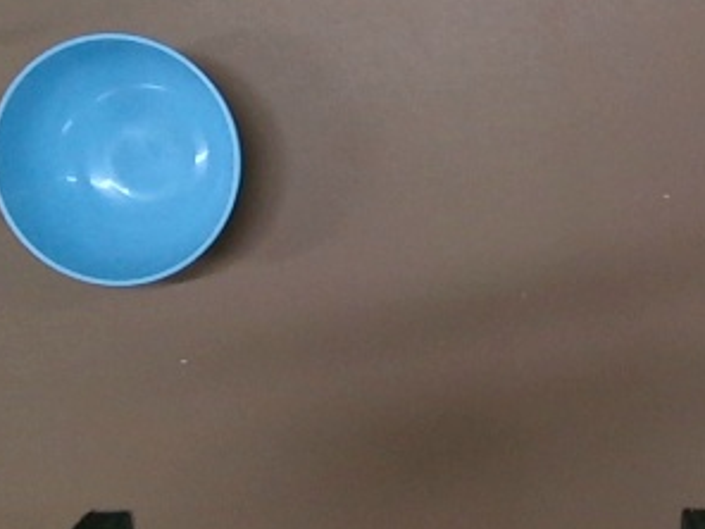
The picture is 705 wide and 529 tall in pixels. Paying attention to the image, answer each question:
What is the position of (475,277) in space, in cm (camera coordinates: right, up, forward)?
(7.3, -0.7, 53.8)

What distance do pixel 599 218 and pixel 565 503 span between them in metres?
0.172

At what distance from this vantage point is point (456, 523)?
0.564 metres

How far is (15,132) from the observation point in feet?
1.692

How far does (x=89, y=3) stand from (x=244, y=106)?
4.21 inches

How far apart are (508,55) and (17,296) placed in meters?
0.322

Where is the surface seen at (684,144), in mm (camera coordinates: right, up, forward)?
(192, 69, 510)

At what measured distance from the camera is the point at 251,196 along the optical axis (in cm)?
54.8

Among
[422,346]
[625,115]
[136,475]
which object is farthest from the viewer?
[136,475]

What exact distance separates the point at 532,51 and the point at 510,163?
0.215ft

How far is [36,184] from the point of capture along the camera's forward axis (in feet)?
1.740

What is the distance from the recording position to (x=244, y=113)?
1.775 ft

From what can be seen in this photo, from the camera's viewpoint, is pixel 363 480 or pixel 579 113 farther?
pixel 363 480

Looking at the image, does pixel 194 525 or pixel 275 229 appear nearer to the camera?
pixel 275 229

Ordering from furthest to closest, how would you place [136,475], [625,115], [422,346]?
[136,475]
[422,346]
[625,115]

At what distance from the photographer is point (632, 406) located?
1.766ft

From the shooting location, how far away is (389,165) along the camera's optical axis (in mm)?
535

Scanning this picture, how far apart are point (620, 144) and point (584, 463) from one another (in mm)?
190

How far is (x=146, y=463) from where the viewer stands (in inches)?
22.94

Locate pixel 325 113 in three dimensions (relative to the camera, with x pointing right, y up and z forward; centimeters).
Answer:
(-1.5, 8.8, 53.5)

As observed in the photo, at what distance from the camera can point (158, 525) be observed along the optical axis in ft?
1.930

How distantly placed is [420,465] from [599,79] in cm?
25.1
